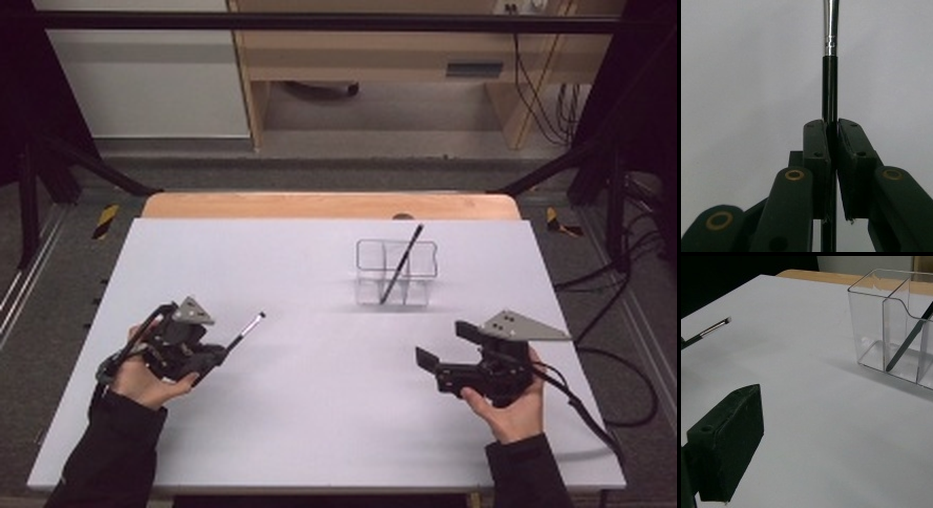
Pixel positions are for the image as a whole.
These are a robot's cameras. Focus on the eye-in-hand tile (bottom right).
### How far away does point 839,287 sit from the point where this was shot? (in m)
It's about 0.484 m away.

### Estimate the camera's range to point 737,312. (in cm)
Its depth is about 51.2 cm.

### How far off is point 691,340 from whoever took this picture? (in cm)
It's roughly 33.0 cm from the lens.

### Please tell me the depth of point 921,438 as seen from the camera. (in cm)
I'd say 20.6 cm.

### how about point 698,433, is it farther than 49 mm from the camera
yes

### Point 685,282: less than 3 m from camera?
yes

